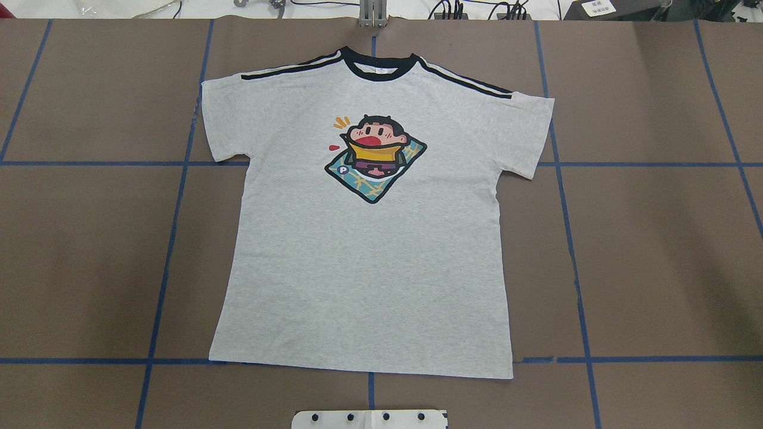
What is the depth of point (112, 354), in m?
0.757
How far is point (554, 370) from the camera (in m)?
0.758
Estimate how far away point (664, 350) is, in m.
0.768
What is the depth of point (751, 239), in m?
0.855
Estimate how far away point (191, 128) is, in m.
0.930
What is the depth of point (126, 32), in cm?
102.4
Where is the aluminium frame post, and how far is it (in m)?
(373, 13), 0.993 m
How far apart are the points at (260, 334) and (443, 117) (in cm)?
59.3
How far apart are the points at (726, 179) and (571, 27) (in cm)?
49.3
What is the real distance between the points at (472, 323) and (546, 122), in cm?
48.1
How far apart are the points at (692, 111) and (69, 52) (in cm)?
146.9
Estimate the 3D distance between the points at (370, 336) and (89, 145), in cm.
73.2
